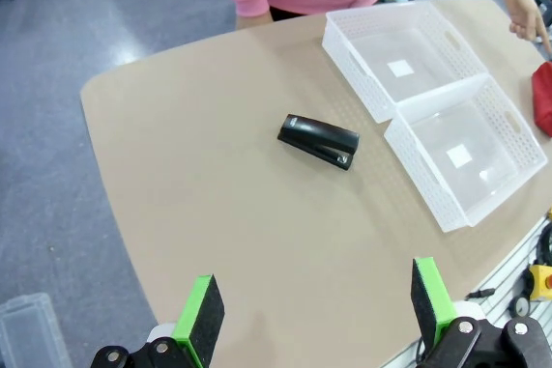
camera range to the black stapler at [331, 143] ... 496 millimetres
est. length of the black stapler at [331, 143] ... 110 millimetres
